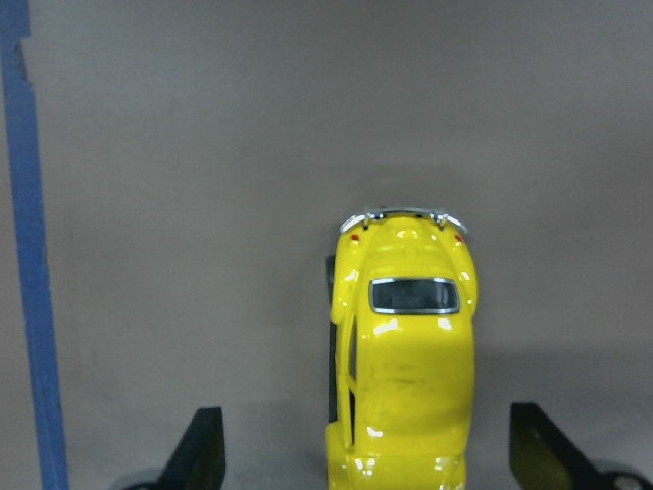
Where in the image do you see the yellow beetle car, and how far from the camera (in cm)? (408, 356), 13.9 centimetres
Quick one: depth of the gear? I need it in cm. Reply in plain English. I'd need a view that shows the gear, and this one doesn't.
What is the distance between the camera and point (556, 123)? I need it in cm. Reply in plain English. It's roughly 16.3 centimetres from the lens.
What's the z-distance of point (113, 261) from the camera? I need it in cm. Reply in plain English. Looks like 16.4 centimetres.
